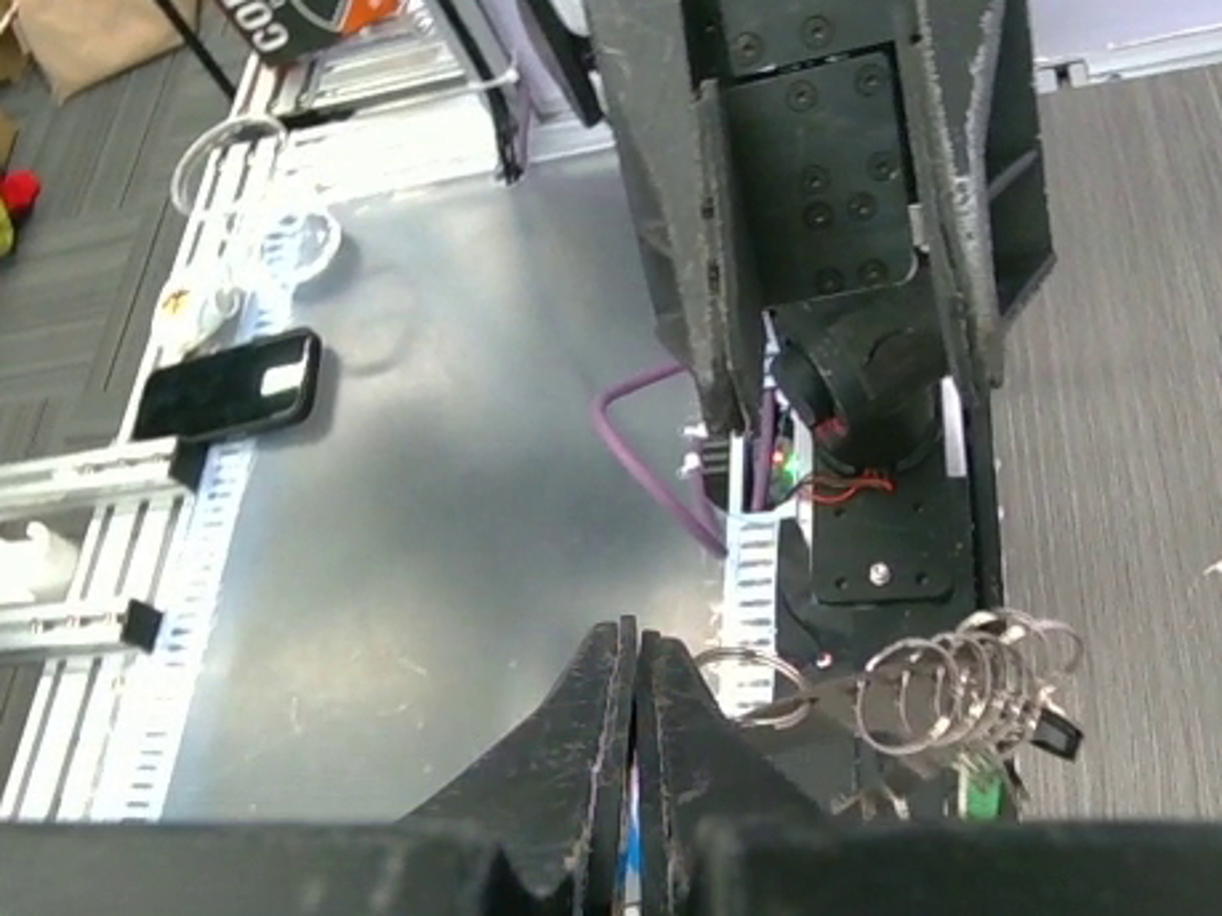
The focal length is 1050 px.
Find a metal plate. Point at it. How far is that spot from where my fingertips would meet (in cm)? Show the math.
Where the fingertips would meet: pixel (633, 652), depth ≈ 14.9 cm
Metal plate: pixel (818, 147), depth ≈ 22.4 cm
Ahead = object depth - fingertip depth = 22.4 - 14.9 = 7.5 cm
Right of the fingertips ≈ 3.8 cm
Down from the fingertips ≈ -9.9 cm
Straight-line distance = √(ahead² + right² + down²) = √(7.5² + 3.8² + (-9.9)²) = 13.0 cm
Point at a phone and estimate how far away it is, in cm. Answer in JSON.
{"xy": [256, 387], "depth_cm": 71.2}
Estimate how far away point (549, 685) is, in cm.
56.4
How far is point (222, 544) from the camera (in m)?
0.682
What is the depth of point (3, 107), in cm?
260.7
